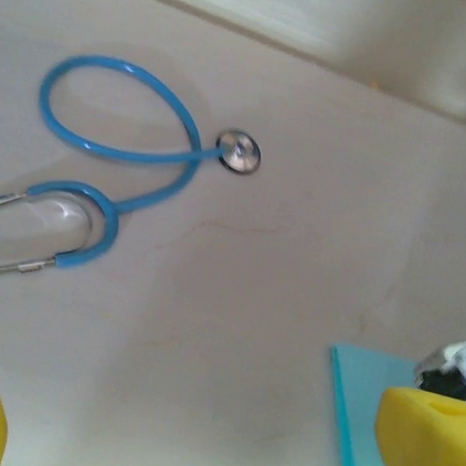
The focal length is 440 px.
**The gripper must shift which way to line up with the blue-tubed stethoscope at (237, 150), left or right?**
right

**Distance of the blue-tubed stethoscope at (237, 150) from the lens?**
16 inches

